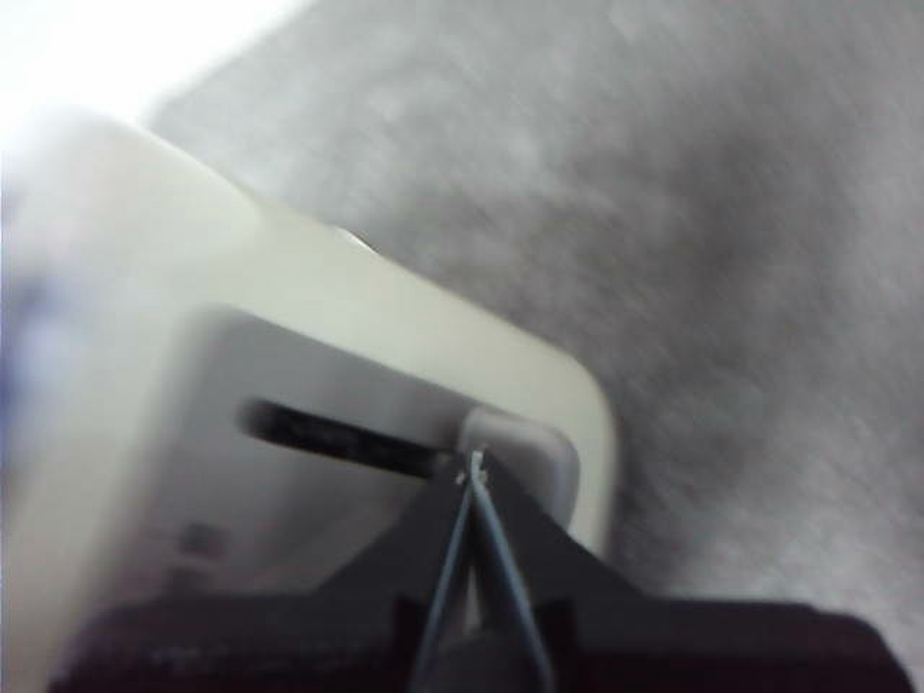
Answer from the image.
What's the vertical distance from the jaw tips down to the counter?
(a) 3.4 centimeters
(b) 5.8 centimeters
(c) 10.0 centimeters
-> c
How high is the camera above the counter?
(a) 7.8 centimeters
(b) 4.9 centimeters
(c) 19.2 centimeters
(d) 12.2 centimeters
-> c
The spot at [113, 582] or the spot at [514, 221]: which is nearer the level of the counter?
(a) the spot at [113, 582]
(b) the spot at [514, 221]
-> b
